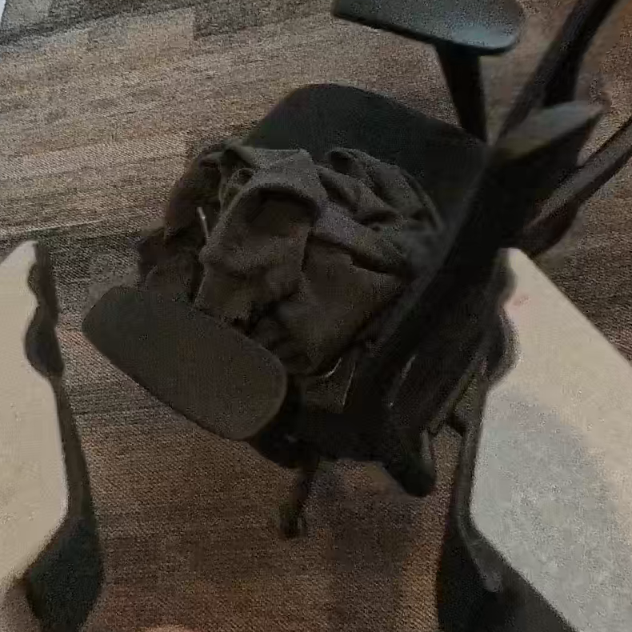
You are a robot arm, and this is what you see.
From this vantage point, how far off is the surface at [604, 115]?

Around 1466 mm

From this vantage point, how far off is the surface at [152, 510]?

Around 1219 mm

From this vantage point, how far off is the surface at [170, 161]?

Around 1624 mm

From this vantage point, how far off is the surface at [413, 409]?

Around 655 mm

From this vantage point, how far off is the surface at [264, 321]?

Around 750 mm

From this vantage point, how far off is the surface at [194, 622]?

Around 1112 mm

please estimate depth for the surface at [430, 344]

Around 556 mm

